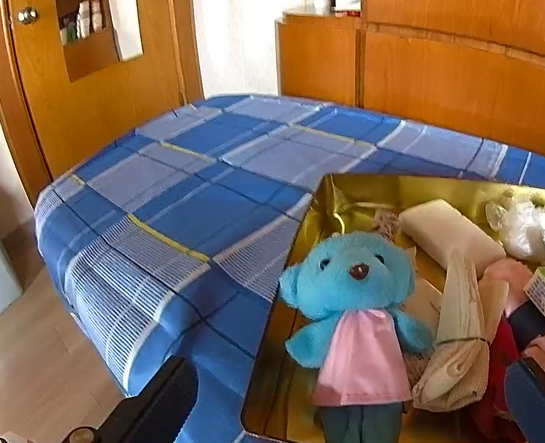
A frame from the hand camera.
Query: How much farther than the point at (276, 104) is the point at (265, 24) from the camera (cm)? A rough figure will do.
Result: 69
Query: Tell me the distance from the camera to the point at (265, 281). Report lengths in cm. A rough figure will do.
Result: 32
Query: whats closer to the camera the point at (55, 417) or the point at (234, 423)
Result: point at (234, 423)
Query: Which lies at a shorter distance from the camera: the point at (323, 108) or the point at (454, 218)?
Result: point at (454, 218)
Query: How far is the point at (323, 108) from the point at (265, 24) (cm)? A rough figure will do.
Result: 97
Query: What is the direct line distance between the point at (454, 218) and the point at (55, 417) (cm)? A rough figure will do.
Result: 108
